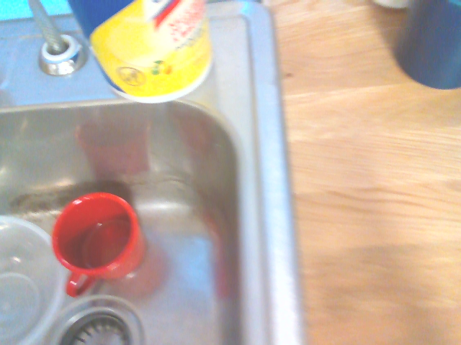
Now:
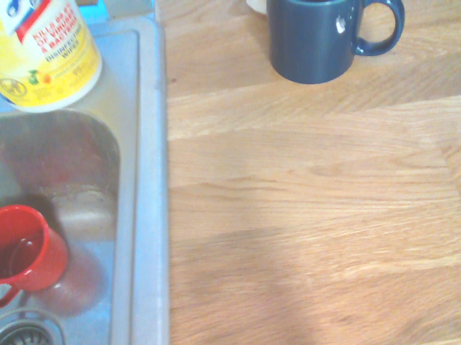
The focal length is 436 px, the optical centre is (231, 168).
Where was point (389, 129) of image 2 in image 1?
out of view
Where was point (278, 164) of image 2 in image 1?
[410, 176]
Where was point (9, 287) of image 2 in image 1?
[86, 276]
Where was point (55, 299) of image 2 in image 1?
[133, 288]
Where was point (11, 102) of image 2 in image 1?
[122, 90]
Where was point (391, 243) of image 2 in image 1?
out of view
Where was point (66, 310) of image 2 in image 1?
[144, 300]
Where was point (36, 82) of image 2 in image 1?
[157, 72]
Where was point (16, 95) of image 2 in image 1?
[131, 85]
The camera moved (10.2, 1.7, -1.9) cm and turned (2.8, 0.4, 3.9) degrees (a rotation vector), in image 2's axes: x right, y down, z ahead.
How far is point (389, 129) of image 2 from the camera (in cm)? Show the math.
In image 1: out of view, so can't triangulate
Depth ≈ 37.8 cm
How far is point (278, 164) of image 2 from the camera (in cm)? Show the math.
In image 1: (410, 176)
Lens distortion: small
Without the rotation = (410, 176) rotated by (-2.8, -0.4, -3.9) degrees = (408, 185)
Disparity in x = 408 − 278 = 130 px
Pixels from centre = 408 − 231 = 177 px
Depth = (focal length × move right − pixels from centre × move ahead) / disparity = (436 × 10.2 − 177 × (-1.9)) / 130 = (4447.2 − (-336.3)) / 130 = 4783.5 / 130 = 36.8 cm
